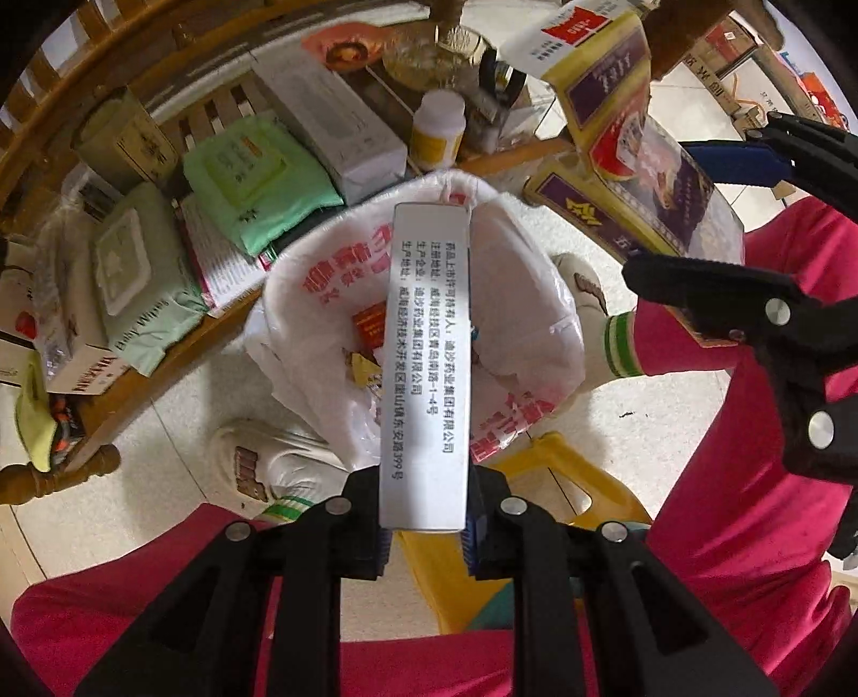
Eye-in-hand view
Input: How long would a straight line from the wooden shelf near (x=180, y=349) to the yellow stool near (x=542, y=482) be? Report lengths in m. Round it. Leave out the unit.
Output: 0.49
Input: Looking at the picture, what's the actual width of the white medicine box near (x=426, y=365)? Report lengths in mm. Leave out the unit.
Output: 19
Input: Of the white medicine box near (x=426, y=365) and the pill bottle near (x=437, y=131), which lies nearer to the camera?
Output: white medicine box
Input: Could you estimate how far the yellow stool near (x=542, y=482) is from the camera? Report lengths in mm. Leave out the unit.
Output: 435
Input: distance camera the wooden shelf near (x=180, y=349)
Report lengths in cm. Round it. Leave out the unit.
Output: 26
